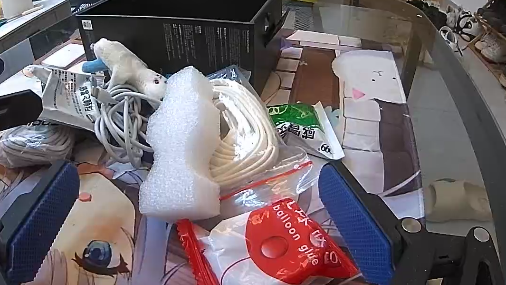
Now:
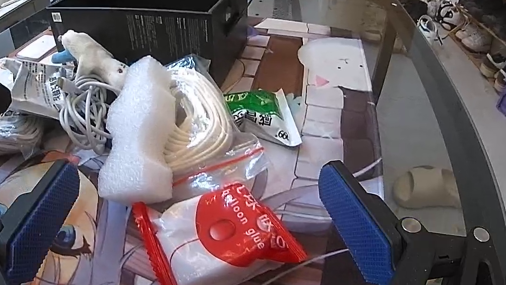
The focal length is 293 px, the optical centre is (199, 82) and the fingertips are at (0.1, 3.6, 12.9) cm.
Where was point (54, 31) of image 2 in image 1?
[84, 39]
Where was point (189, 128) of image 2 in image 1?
[234, 142]
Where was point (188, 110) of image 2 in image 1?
[231, 122]
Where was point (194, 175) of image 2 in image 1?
[241, 191]
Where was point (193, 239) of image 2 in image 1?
[244, 257]
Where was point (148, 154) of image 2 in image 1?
[196, 169]
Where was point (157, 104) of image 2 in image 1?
[203, 117]
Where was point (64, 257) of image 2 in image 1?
[99, 276]
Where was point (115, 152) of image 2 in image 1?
[158, 166]
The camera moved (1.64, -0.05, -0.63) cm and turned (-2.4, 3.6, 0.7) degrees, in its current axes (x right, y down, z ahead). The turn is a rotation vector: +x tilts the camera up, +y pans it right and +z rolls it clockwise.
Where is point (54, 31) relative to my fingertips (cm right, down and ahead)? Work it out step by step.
Match in image 1: (84, 39)
Lens distortion: too large to triangulate
Depth by eye ≈ 27.2 cm
Right of the camera ≈ -15.0 cm
Down from the camera ≈ -5.3 cm
From the fingertips = (right, down, depth) - fingertips = (-15.0, -5.3, 27.2) - (0.1, 3.6, 12.9) = (-15.1, -8.9, 14.3) cm
Between the fingers? no
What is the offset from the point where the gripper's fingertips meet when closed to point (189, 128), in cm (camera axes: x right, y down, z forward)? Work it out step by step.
Match in image 1: (234, 142)
Lens distortion: small
Without the rotation = (234, 142) rotated by (2.4, -3.6, -0.7) degrees = (216, 129)
Parallax in x = 216 - 189 = 27 px
Pixels from centre = 216 - 199 = 17 px
Depth = (focal length · move right - pixels from centre · move ahead) / parallax = (293 · 1.64 - 17 · (-0.63)) / 27 = (480.52 - (-10.71)) / 27 = 491.23 / 27 = 18.2 cm
Right of the camera = (x - centre x) · depth / focal length = (189 - 199) · 18.2 / 293 = -0.6 cm
Down from the camera = (y - centre y) · depth / focal length = (128 - 82) · 18.2 / 293 = 2.9 cm
From the fingertips = (right, down, depth) - fingertips = (-0.6, 2.9, 18.2) - (0.1, 3.6, 12.9) = (-0.7, -0.7, 5.3) cm
Between the fingers? no
